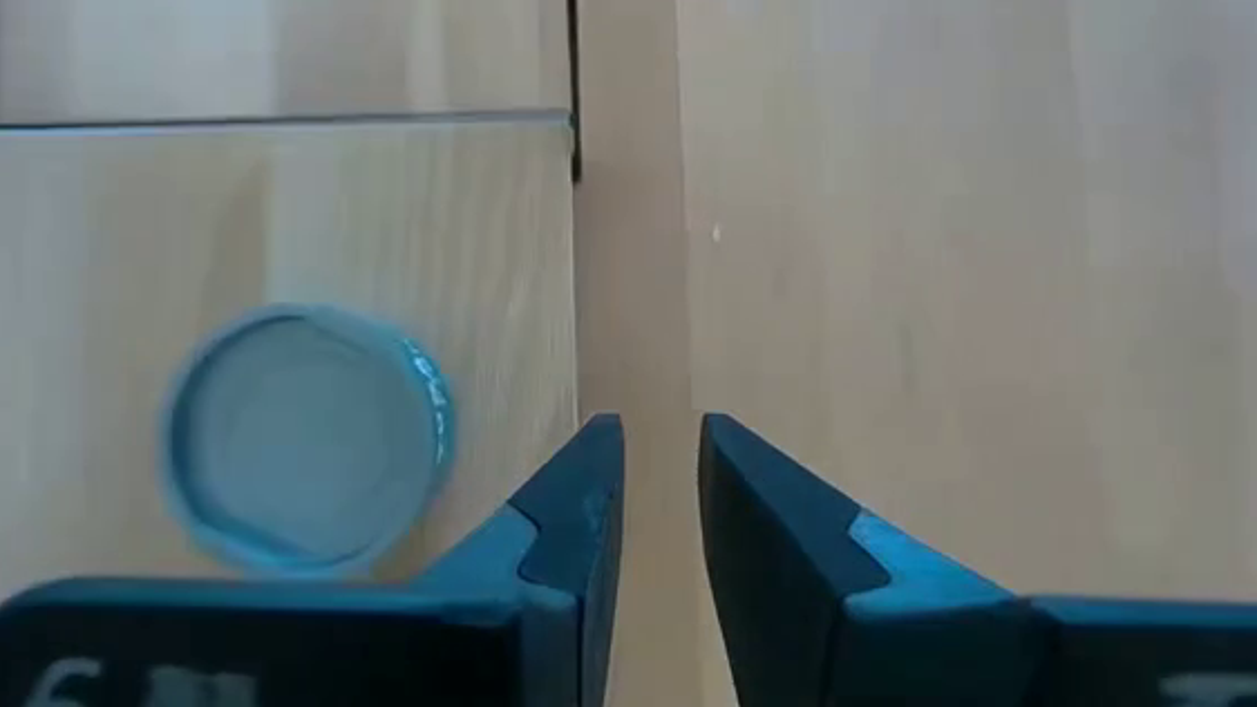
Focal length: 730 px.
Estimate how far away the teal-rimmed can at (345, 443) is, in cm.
17.9
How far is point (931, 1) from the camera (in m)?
0.255
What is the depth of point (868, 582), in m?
0.059
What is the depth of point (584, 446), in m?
0.090
